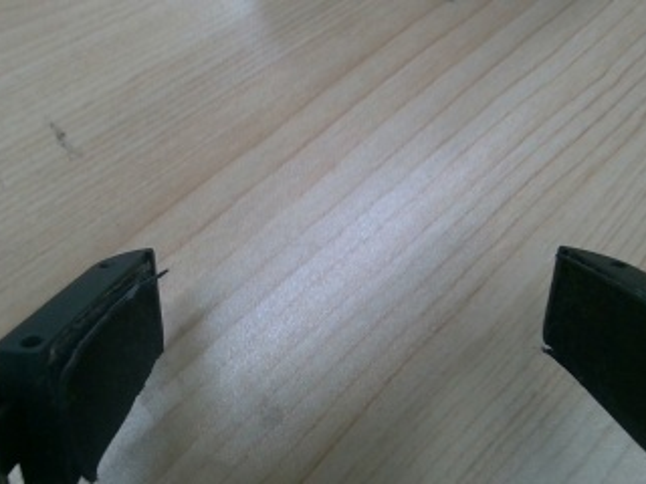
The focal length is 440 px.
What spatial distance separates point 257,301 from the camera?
4.54 inches

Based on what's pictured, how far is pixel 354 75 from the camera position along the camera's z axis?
0.142 m

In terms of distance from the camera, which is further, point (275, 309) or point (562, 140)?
point (562, 140)

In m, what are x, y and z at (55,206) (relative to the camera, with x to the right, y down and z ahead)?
(-0.076, -0.010, 0.121)

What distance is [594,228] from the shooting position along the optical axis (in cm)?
12.8

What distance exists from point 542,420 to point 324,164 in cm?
8.8

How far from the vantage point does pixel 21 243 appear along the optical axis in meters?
0.117

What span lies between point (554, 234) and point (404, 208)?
4.3cm

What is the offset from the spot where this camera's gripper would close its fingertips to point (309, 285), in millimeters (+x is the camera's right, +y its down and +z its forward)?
(-9, 4, 4)

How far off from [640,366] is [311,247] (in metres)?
0.076

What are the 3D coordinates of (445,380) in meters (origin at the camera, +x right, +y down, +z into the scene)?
(0.031, 0.035, 0.111)

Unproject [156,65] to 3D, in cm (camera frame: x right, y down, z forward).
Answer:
(-5.4, -5.7, 14.0)

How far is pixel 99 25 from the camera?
0.144m

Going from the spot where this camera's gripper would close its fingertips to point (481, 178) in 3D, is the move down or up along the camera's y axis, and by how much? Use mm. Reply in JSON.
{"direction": "up", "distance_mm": 26}

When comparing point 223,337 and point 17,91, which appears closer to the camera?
point 223,337

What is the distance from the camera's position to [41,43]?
14.0cm

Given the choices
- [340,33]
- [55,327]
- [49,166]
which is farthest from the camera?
[340,33]

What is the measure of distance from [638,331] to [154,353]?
0.095 m

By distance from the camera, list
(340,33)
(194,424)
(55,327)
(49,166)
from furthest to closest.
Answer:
(340,33) → (49,166) → (194,424) → (55,327)

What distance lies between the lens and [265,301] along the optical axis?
0.115 m

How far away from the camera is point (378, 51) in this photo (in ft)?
0.479

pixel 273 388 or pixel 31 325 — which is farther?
pixel 273 388

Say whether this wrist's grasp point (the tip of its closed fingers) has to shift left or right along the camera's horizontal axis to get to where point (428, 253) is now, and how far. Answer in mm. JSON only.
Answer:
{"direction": "right", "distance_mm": 24}

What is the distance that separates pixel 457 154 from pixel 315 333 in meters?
0.069

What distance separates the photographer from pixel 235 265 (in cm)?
11.8

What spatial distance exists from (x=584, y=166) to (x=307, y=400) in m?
0.107

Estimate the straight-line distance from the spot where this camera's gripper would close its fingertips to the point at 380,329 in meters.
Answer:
0.018
